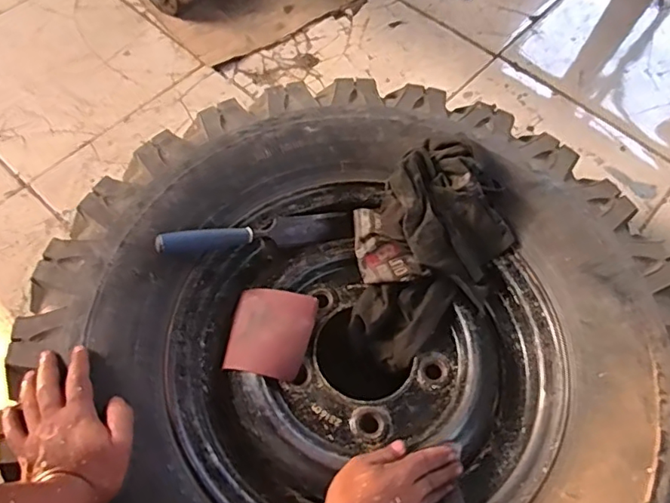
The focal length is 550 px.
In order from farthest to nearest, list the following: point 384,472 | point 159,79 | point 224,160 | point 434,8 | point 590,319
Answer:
1. point 434,8
2. point 159,79
3. point 224,160
4. point 590,319
5. point 384,472

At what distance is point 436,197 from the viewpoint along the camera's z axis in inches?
25.55

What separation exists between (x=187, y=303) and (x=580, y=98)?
0.844 metres

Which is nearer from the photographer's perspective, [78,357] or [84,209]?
[78,357]

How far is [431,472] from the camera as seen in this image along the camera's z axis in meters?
0.556

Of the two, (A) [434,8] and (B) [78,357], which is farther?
(A) [434,8]

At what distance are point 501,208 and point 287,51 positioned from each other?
619 millimetres

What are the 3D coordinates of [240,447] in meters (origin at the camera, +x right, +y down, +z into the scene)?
(-0.106, 0.218, 0.607)

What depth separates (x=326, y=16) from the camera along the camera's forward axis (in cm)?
114.3

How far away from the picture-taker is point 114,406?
532 millimetres

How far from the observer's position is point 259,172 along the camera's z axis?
27.33 inches

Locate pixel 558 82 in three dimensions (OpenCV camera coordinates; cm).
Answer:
(43.3, -32.7, 106.8)

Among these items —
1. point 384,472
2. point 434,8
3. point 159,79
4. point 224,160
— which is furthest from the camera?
point 434,8

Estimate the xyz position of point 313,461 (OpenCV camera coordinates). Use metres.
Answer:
(-0.023, 0.219, 0.568)

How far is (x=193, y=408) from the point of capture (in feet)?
1.939

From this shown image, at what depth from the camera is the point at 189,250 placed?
0.643 m

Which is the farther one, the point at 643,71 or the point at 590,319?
the point at 643,71

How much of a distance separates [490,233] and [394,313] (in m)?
0.153

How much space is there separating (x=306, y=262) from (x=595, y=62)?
793 mm

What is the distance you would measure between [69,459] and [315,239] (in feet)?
1.215

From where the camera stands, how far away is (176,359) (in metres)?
0.609

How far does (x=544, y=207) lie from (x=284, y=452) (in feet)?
1.373

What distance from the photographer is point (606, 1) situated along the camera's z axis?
1.174 metres
